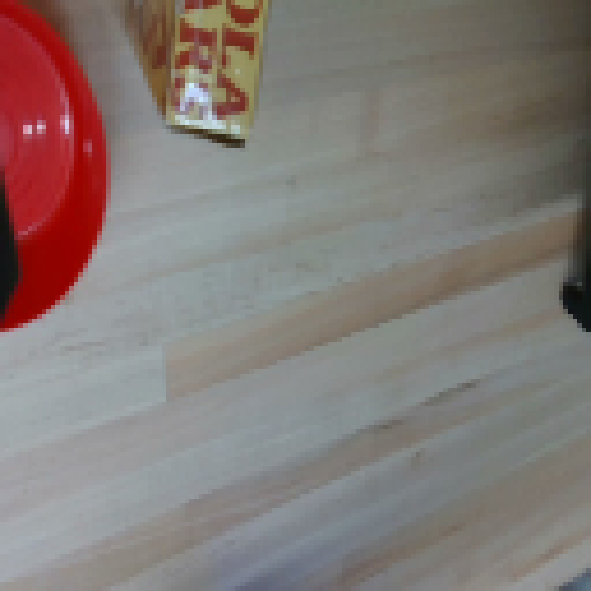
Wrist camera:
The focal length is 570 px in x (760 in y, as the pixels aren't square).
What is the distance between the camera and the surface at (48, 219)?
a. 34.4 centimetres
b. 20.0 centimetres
a

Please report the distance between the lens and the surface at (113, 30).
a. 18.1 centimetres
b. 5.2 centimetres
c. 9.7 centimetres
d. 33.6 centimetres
d

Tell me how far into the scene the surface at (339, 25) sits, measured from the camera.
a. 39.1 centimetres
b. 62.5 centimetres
a

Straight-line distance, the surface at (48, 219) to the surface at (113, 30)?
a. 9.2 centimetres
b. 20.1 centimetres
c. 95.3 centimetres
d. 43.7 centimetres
a

